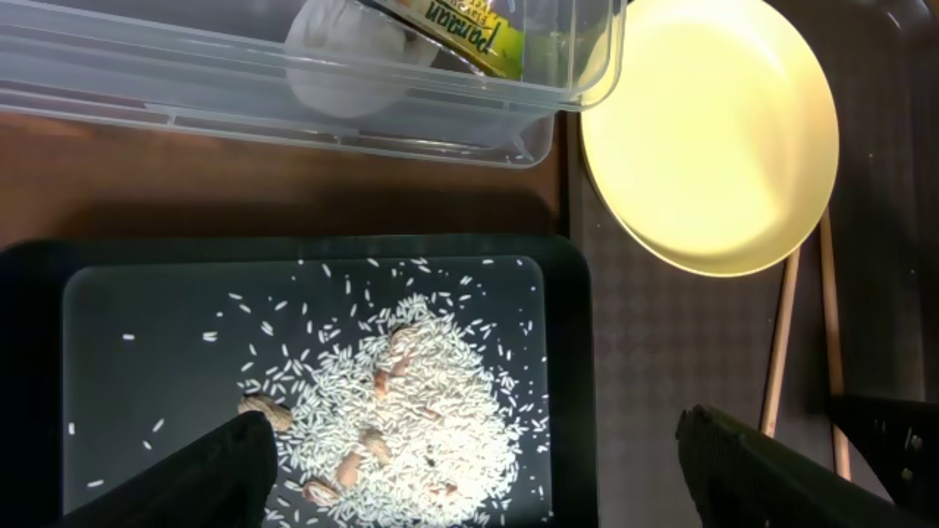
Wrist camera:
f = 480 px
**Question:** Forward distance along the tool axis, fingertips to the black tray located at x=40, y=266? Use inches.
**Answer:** About 4.6 in.

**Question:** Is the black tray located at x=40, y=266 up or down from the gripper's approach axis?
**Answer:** The gripper should go down.

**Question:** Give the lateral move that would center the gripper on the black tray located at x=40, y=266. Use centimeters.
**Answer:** From here, 19.2 cm to the left.

